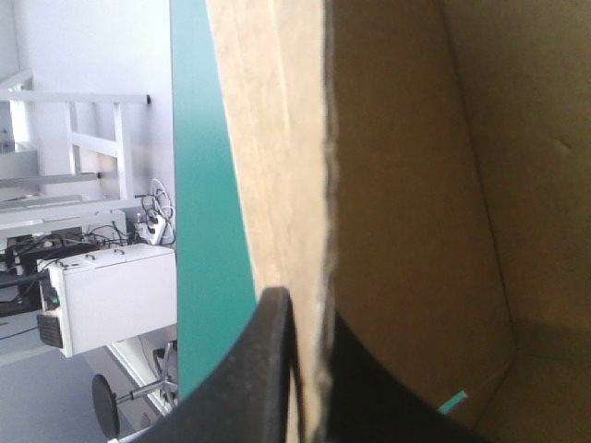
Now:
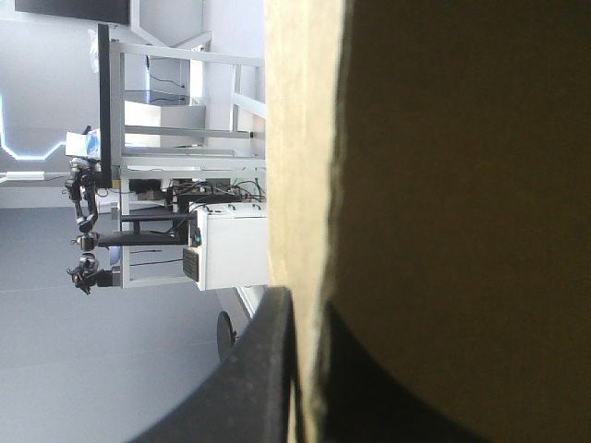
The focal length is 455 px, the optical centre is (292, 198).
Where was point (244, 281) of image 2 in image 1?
[116, 336]
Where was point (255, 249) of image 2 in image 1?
[124, 297]
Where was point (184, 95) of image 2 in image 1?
[7, 141]
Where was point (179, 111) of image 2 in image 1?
[4, 159]
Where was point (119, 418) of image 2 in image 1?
out of view
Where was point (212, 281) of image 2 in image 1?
[80, 344]
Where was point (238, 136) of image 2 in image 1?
[83, 178]
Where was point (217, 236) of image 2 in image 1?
[79, 292]
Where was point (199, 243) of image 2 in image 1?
[56, 304]
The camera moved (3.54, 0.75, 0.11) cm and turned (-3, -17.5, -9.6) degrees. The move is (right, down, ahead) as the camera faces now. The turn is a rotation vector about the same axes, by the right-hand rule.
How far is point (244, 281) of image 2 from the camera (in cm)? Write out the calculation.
Match in image 1: (116, 336)
Lens distortion: small
Without the rotation = (116, 336) rotated by (3, 17.5, 9.6) degrees = (247, 284)
Disparity in x = 247 - 244 = 3 px, too small to triangulate
Estimated depth ≈ 264.5 cm
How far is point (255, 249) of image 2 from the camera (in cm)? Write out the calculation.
Match in image 1: (124, 297)
Lens distortion: small
Without the rotation = (124, 297) rotated by (3, 17.5, 9.6) degrees = (259, 251)
Disparity in x = 259 - 255 = 4 px, too small to triangulate
Estimated depth ≈ 264.1 cm
